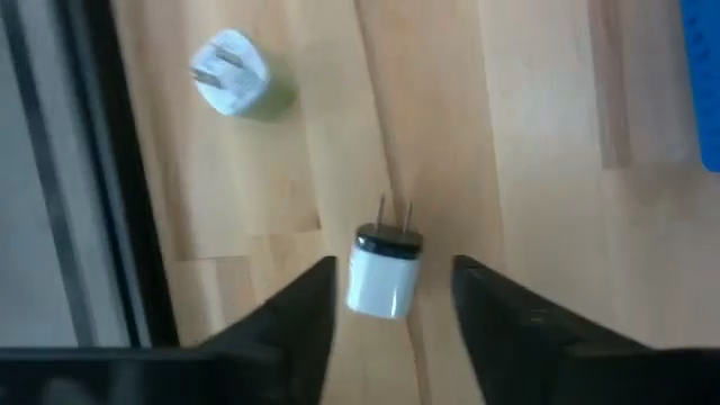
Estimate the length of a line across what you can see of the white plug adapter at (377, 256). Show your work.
Physical size ≈ 2.9 cm
Endpoints: (351, 252), (419, 264)
Size in pixels = √((419 − 351)² + (264 − 252)²) = 69 px
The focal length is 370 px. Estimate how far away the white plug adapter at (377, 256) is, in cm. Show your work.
Depth = focal length × physical size / size in pixels = 370 × 2.9 / 69 = 15.6 cm
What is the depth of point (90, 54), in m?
0.183
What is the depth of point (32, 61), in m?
0.210
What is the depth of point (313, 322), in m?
0.071
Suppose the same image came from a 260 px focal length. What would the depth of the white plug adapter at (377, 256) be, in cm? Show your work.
Depth = focal length × physical size / size in pixels = 260 × 2.9 / 69 = 10.9 cm
